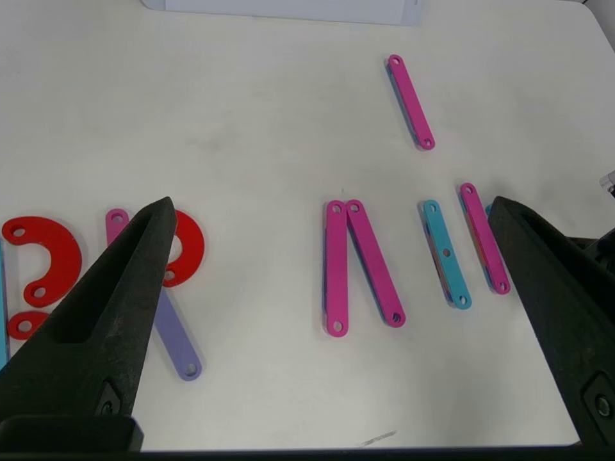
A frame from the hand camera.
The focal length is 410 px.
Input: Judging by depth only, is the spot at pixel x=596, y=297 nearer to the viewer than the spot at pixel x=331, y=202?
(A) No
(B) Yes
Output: (B) Yes
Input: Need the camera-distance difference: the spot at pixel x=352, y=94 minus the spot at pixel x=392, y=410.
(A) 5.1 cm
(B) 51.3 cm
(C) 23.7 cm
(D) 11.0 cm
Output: (D) 11.0 cm
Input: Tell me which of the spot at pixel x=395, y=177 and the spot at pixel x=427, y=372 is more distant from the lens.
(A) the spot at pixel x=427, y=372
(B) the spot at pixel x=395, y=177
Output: (B) the spot at pixel x=395, y=177
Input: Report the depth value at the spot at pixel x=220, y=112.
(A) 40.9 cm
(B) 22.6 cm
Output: (A) 40.9 cm
